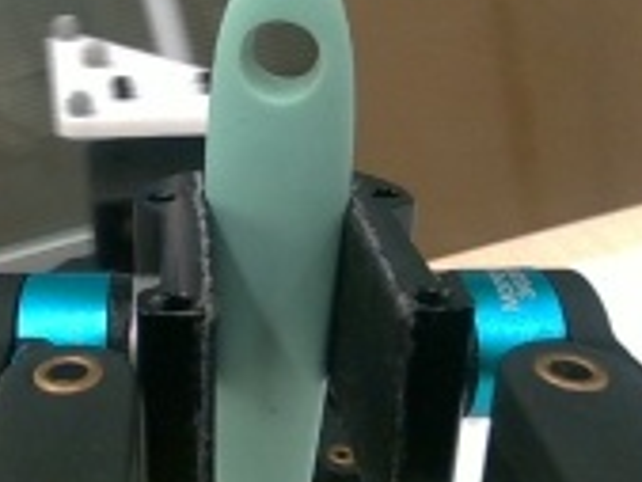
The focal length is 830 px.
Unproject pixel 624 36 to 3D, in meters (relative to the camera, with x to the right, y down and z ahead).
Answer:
(0.643, -0.445, 1.893)

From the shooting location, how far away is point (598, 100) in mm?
1930

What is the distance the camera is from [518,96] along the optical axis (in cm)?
189.7

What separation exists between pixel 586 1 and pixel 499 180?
419mm

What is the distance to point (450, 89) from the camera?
1.872m

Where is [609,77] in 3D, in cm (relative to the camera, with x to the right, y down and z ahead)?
(61.8, -36.0, 191.7)

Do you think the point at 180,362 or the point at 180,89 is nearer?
the point at 180,362

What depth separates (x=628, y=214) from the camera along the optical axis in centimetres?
65.4

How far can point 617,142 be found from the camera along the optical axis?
1975 millimetres

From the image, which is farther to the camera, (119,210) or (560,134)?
(560,134)

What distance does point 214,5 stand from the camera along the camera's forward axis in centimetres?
236.7

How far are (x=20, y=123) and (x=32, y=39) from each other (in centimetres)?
25.8

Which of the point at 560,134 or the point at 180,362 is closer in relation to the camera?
the point at 180,362

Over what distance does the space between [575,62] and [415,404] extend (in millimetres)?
1926

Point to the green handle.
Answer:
[279,119]

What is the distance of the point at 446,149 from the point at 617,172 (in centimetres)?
39.6

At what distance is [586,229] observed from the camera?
25.42 inches

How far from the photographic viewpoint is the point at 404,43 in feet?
5.997
